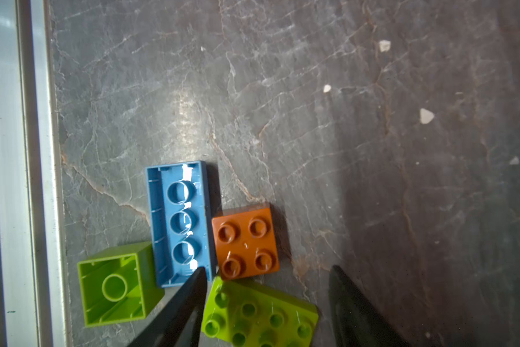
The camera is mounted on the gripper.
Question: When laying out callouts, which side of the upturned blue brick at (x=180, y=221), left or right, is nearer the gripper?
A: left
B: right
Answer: B

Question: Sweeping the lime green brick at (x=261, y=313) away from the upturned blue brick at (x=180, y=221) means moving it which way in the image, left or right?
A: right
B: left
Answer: A

